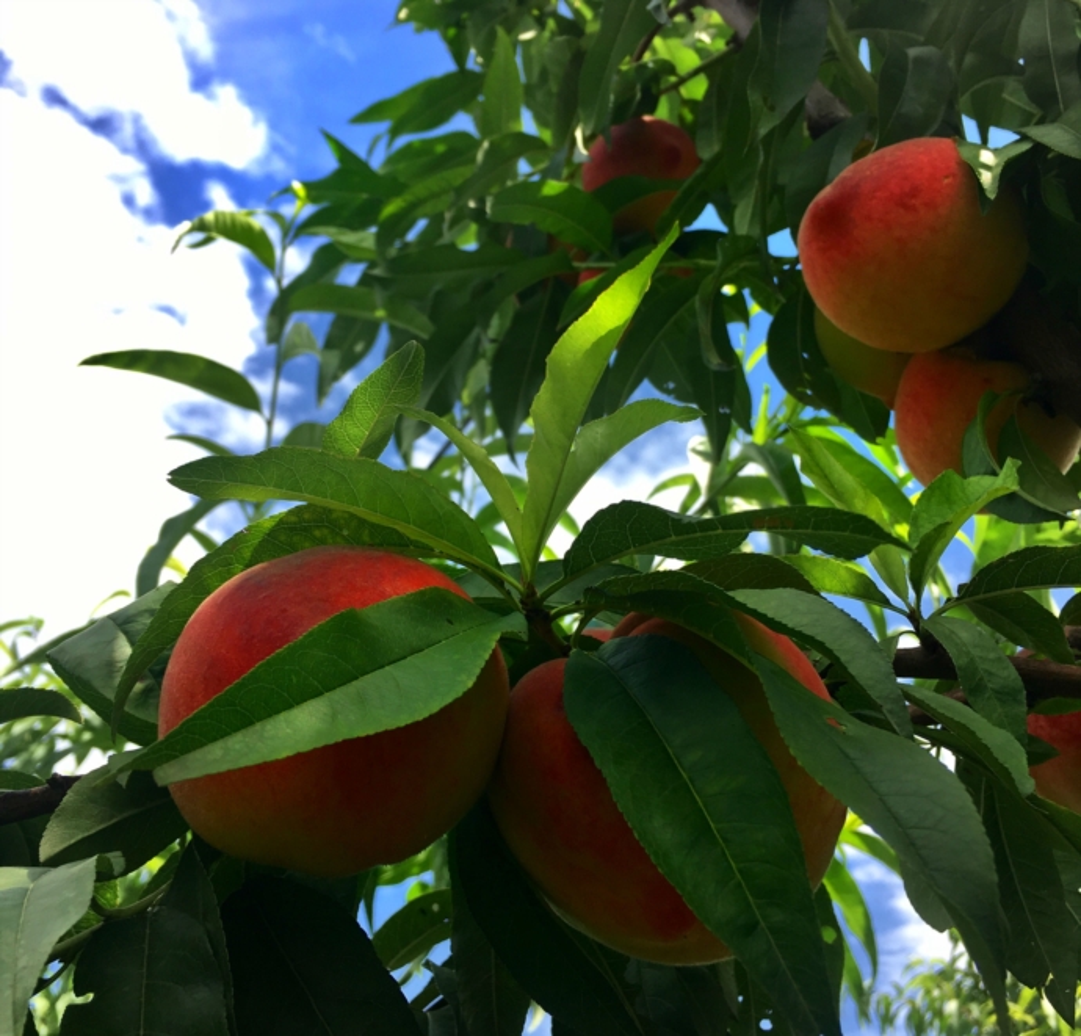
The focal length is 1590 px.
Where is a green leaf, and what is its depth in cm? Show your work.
Location: (337, 685)
Edge pixels: (121, 767), (516, 613)
Size in the image = √((516 - 121)² + (767 - 613)²) = 424 px
True size ≈ 7.8 cm
Depth = focal length · true size / size in the image = 1590 · 7.8 / 424 = 29.2 cm
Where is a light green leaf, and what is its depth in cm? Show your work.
Location: (572, 398)
Edge pixels: (525, 571), (672, 232)
Size in the image = √((672 - 525)² + (571 - 232)²) = 369 px
True size ≈ 8.0 cm
Depth = focal length · true size / size in the image = 1590 · 8.0 / 369 = 34.5 cm
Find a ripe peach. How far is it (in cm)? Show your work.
Location: (599, 833)
Edge pixels: (527, 867), (827, 695)
Size in the image = √((827 - 527)² + (867 - 695)²) = 346 px
True size ≈ 7.4 cm
Depth = focal length · true size / size in the image = 1590 · 7.4 / 346 = 34.0 cm
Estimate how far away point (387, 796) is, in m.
0.33
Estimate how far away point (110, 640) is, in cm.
38.1
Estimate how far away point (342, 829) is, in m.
0.33
